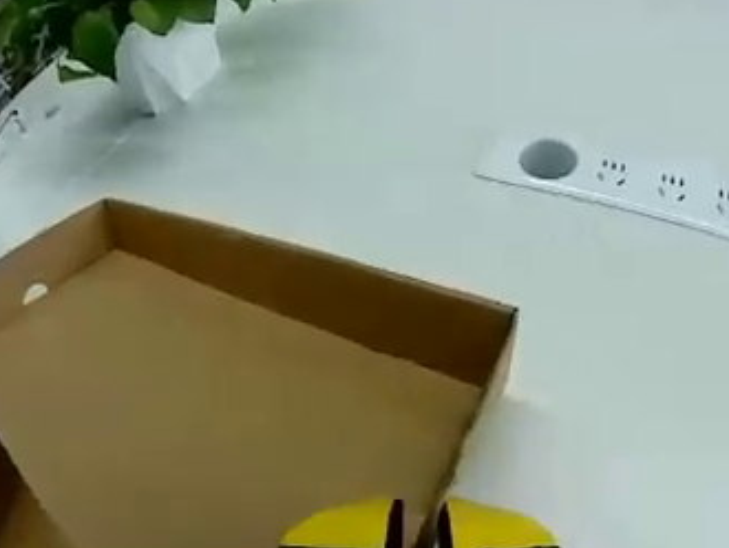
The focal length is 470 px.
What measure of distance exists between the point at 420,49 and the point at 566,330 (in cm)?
33.8

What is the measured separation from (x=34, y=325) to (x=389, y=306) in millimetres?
241

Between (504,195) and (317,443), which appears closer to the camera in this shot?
(317,443)

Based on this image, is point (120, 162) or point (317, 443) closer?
point (317, 443)

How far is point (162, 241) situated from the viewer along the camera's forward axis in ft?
0.905

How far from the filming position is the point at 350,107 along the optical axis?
394 mm

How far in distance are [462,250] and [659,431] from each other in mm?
148

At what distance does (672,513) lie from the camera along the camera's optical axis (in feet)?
0.487

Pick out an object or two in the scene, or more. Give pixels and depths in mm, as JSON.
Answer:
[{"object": "white power strip", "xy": [683, 195], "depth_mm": 243}]

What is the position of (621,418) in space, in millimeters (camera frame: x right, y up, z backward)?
(117, -66, -182)

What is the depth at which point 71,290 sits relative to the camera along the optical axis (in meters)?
0.280

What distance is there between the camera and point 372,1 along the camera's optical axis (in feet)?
1.856

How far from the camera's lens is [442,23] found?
463 mm

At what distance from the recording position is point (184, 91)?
51.0 centimetres

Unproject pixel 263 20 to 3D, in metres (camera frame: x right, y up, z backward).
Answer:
(-0.163, 0.388, -0.631)

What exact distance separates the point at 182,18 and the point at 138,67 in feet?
0.300

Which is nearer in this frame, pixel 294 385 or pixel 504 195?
pixel 294 385

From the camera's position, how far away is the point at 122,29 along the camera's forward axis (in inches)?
15.25
